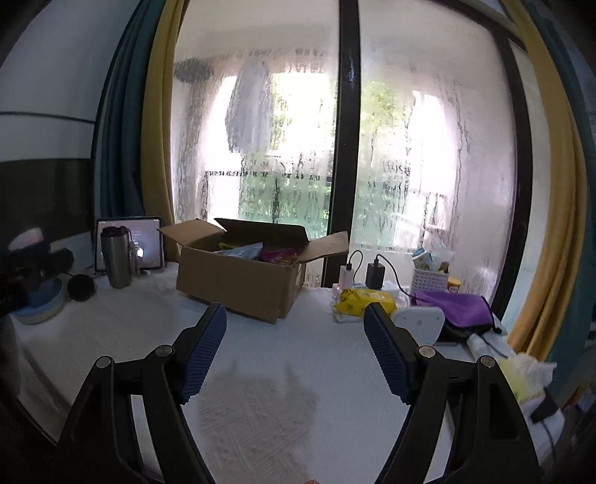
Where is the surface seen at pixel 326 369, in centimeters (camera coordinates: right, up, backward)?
(4.8, -20.1, -32.6)

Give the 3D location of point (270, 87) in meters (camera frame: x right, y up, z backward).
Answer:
(-0.093, 0.556, -0.675)

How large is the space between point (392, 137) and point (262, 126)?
44.1cm

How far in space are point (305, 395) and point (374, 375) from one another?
0.393 ft

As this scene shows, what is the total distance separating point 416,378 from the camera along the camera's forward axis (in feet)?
0.20

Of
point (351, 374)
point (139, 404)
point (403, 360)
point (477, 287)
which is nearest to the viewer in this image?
point (403, 360)

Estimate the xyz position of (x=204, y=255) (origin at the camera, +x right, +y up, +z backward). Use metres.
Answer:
(-0.204, -0.028, -0.479)

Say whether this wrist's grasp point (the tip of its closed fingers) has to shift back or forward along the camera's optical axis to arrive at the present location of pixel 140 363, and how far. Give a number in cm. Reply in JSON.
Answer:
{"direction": "back", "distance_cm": 6.6}

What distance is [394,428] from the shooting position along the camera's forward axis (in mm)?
198

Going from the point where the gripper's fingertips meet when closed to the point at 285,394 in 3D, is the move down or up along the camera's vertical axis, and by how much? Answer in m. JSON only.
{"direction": "down", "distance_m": 0.172}

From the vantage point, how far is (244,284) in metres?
0.46

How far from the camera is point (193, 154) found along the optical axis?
0.75m

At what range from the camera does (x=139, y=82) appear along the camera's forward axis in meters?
0.45

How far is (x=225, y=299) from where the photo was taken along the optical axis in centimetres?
46.0

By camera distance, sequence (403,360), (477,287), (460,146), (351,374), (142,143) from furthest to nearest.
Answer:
(477,287)
(460,146)
(142,143)
(351,374)
(403,360)

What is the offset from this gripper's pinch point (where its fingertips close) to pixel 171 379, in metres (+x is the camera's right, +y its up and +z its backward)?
(-0.045, -0.011, 0.069)

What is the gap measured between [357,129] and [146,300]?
770 mm

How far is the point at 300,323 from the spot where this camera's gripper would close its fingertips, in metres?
0.36

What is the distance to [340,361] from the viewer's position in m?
0.35

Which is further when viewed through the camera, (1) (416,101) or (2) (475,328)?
(1) (416,101)

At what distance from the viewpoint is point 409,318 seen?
35.0 cm

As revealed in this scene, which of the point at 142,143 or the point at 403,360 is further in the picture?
the point at 142,143

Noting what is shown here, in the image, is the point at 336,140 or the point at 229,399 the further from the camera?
the point at 336,140

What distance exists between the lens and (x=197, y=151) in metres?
0.75

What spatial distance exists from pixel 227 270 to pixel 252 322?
0.401ft

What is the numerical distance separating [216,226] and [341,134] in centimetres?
50.3

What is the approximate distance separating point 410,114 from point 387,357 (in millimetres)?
811
